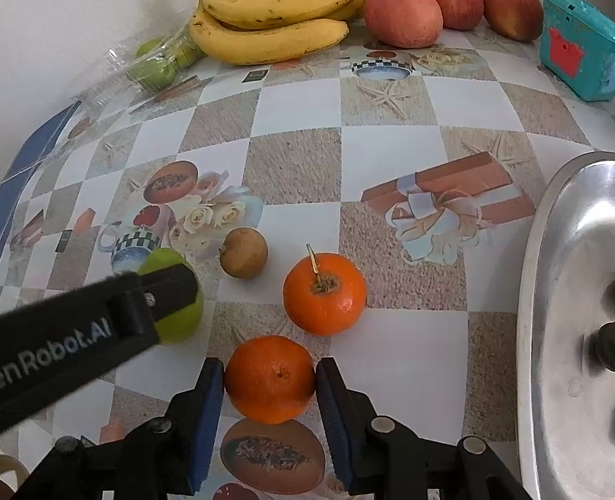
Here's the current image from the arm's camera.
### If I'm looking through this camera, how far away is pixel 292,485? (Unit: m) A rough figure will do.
approximately 0.11m

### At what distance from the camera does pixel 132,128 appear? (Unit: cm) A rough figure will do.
approximately 28cm

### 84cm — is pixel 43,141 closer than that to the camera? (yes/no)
yes

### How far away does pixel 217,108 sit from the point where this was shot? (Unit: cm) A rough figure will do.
approximately 25cm

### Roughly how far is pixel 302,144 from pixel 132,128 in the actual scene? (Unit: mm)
approximately 203mm

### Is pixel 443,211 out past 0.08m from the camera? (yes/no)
yes

